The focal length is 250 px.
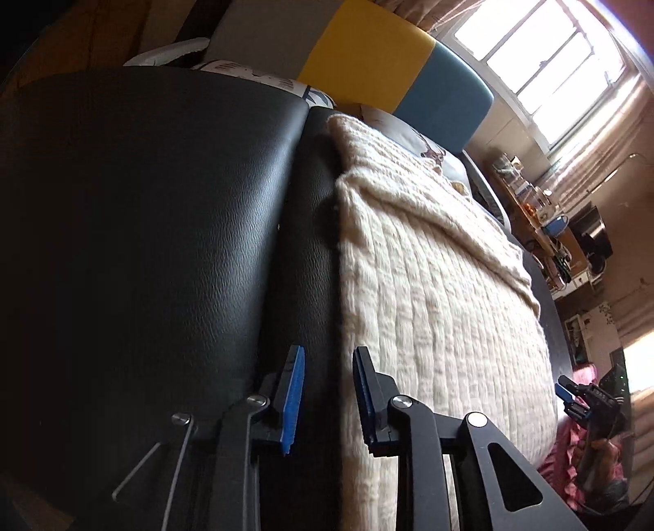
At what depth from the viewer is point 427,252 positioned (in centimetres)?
21.5

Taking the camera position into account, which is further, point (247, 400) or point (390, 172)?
point (390, 172)

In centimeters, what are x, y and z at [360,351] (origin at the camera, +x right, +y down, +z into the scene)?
(1.6, 3.1, 11.5)

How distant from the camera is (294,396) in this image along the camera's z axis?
93 millimetres

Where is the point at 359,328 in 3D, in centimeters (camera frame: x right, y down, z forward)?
(1.9, 2.4, 14.0)

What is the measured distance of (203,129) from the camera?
19.9cm

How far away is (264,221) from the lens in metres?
0.171

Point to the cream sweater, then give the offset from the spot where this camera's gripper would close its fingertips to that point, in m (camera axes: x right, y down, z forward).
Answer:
(429,286), offset (0.084, -0.034, 0.060)

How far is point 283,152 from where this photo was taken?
0.232m

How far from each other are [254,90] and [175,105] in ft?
0.490

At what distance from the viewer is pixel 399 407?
77 mm

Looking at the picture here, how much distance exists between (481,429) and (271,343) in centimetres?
11.0

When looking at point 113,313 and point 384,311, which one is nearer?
point 113,313

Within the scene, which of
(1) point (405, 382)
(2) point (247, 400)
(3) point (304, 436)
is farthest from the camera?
(1) point (405, 382)

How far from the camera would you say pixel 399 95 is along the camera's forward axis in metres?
0.711

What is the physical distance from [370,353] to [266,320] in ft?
0.205

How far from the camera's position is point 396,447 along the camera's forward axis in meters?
0.070

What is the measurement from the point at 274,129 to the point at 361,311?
241 millimetres
